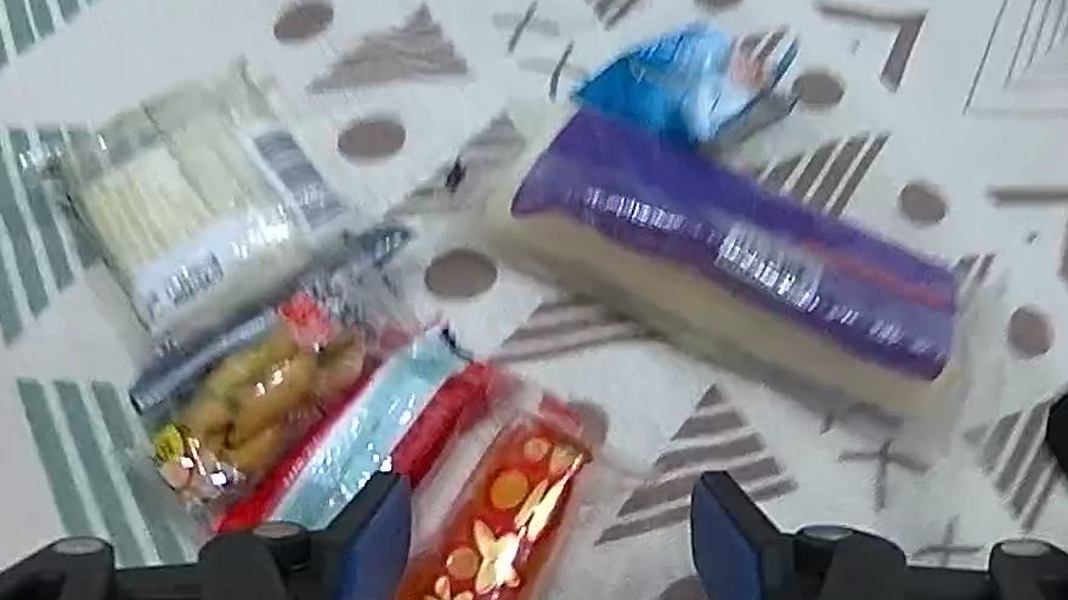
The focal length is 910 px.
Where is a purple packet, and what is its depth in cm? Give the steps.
Pixel: (648, 196)
Endpoints: (537, 158), (954, 328)
Size in pixels = sqrt((954 - 537)^2 + (328 - 158)^2) = 450 px
Real size: about 10.5 cm
Depth = focal length * real size / size in pixels = 910 * 10.5 / 450 = 21.2 cm
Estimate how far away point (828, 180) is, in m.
0.246
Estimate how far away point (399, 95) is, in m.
0.243
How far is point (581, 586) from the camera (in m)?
0.178
